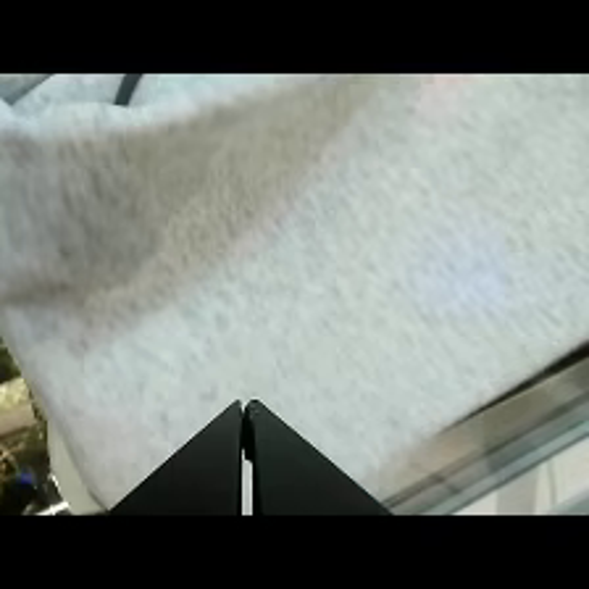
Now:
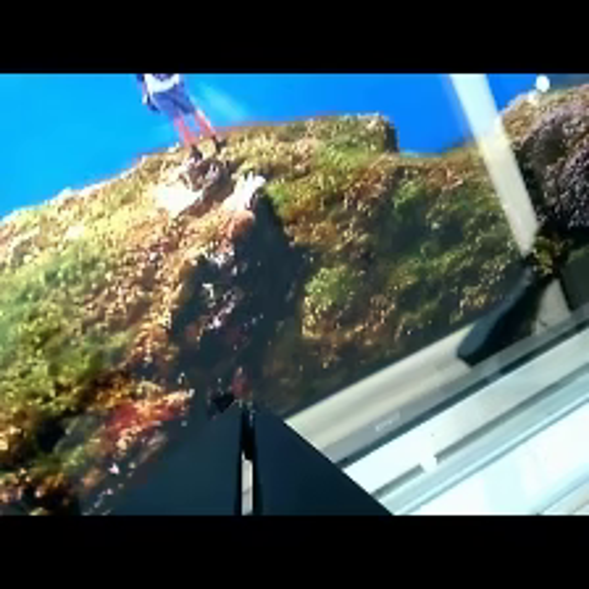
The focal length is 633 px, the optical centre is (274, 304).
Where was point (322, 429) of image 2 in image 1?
[366, 445]
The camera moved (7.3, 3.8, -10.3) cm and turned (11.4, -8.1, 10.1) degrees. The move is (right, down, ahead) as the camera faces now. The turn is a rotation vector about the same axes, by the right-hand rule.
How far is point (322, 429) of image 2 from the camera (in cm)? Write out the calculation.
Same point in image 1: (366, 445)
Lens distortion: small
Corrected for the turn = (366, 445) rotated by (-11.4, 8.1, -10.1) degrees = (507, 563)
Shift in x = 507 - 322 = 185 px
Pixels from centre = 507 - 274 = 233 px
Depth = (focal length * move right - pixels from centre * move ahead) / shift = (633 * 7.3 - 233 * (-10.3)) / 185 = (4620.9 - (-2399.9)) / 185 = 7020.8 / 185 = 38.0 cm
